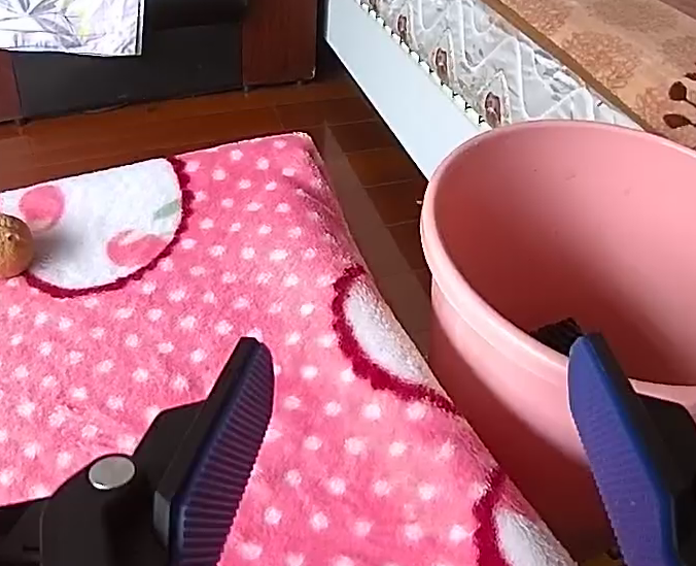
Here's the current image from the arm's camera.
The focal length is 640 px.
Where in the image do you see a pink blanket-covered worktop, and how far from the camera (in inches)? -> x=123, y=418, 10.1 inches
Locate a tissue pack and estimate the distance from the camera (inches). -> The camera can't see the tissue pack from here.
